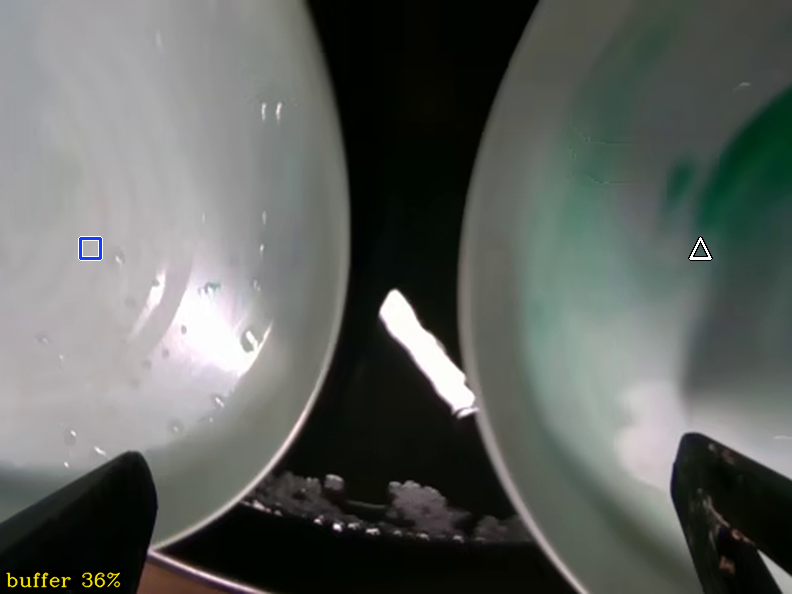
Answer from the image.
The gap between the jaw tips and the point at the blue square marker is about 0.086 m.
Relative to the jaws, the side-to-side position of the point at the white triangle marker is 0.056 m right.
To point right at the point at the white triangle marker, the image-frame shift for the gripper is up.
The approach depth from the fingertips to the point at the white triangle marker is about 0.021 m.
